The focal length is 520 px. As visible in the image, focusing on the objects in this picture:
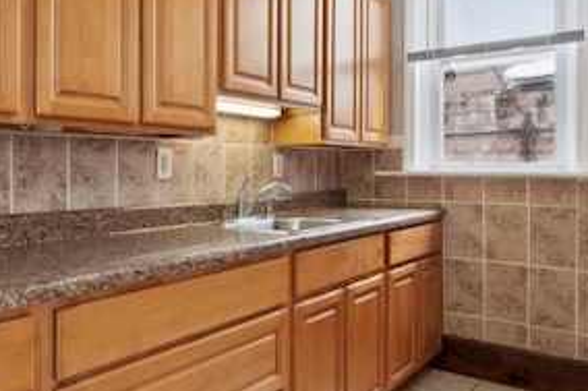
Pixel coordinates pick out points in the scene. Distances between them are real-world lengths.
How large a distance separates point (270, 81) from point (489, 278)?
1.62 m

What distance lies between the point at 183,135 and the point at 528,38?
1910 millimetres

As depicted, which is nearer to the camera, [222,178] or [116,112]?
[116,112]

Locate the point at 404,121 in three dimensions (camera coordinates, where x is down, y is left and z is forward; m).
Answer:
(-0.45, -0.61, 3.07)

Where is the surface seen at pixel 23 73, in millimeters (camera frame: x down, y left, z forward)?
(-317, 702, 1227)

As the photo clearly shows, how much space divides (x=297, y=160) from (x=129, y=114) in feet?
4.92

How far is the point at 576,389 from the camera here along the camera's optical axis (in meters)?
2.74

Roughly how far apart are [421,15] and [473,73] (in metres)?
0.45

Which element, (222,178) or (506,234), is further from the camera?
(506,234)

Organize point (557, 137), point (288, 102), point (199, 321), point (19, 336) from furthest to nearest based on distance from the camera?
point (557, 137) → point (288, 102) → point (199, 321) → point (19, 336)

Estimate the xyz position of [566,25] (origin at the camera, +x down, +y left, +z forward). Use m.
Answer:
(-0.85, -1.31, 2.67)

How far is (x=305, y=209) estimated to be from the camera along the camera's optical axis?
2903 mm

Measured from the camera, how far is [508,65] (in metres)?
2.85

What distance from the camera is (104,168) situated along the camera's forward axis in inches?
71.3

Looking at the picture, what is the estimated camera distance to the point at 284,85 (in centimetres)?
221

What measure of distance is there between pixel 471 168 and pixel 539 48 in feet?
2.28

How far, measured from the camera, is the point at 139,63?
1.54 m

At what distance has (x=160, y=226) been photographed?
6.68ft

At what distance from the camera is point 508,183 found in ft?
9.25

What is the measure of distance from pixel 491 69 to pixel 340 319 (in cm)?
168

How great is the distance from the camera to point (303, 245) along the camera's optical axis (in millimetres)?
1818

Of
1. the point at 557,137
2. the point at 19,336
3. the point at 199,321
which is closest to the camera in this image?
the point at 19,336
